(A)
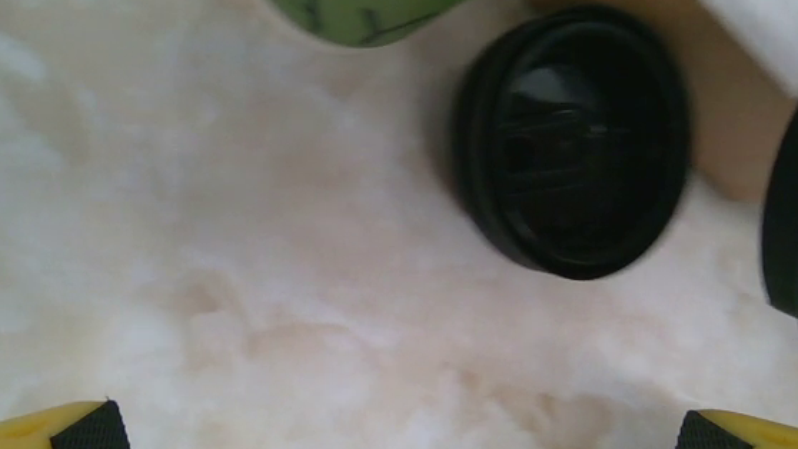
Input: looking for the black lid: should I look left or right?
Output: Right.
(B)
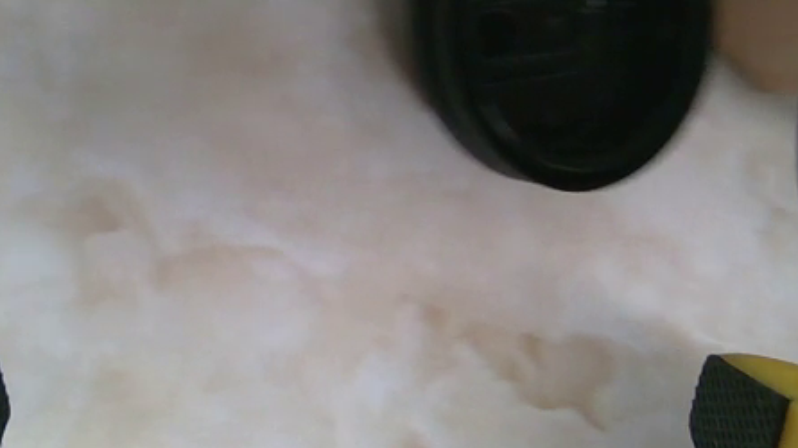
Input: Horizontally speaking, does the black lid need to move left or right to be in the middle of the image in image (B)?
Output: Left.
